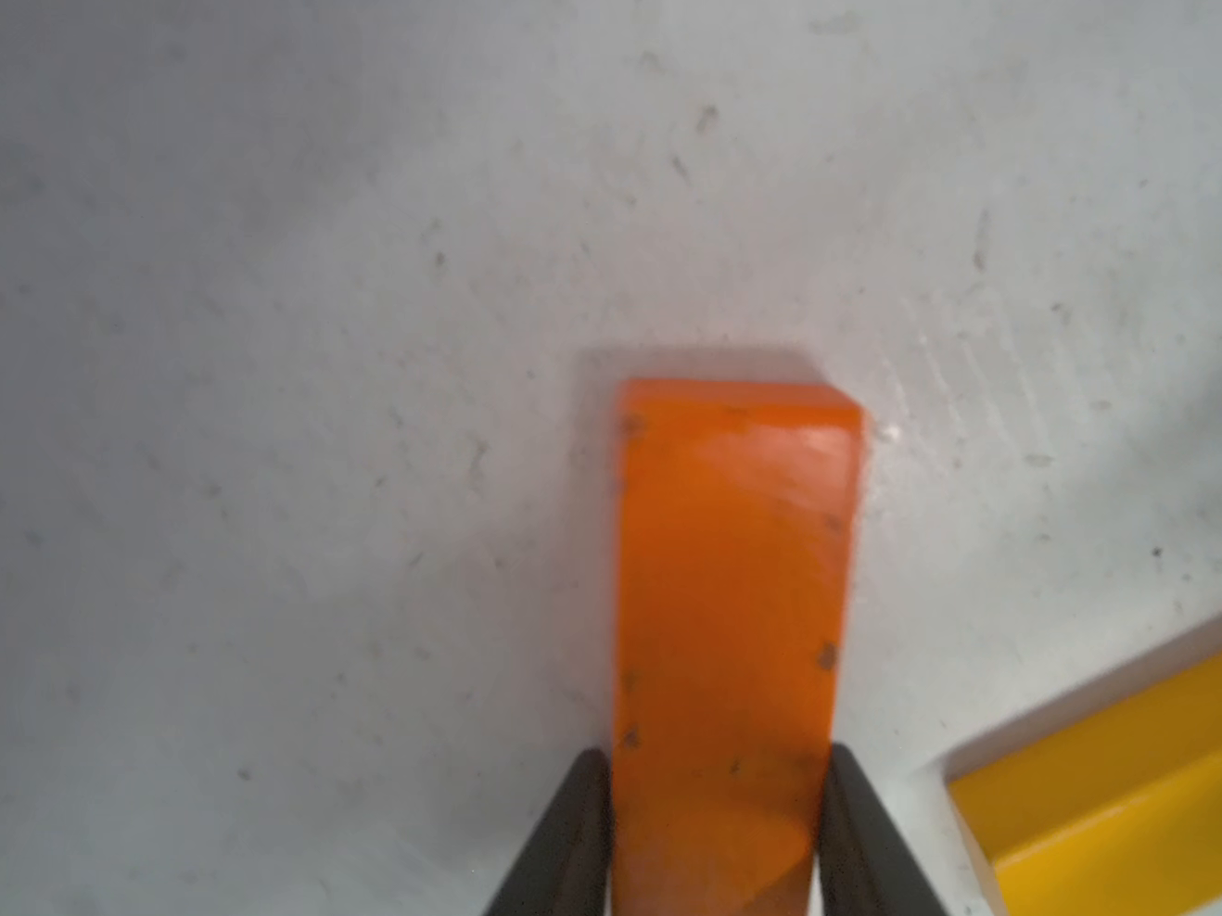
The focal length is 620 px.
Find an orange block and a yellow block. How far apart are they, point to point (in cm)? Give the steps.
Orange block: at (681, 756), depth ≈ 7.8 cm
Yellow block: at (1207, 780), depth ≈ 9.0 cm
Offset across the image ≈ 7.7 cm
Depth offset = 9.0 - 7.8 = 1.2 cm
Distance = √(offset across the image² + depth offset²) = √(7.7² + 1.2²) = 7.8 cm
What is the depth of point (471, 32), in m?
0.07
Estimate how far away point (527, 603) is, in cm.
8.5
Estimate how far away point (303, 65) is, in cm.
6.6
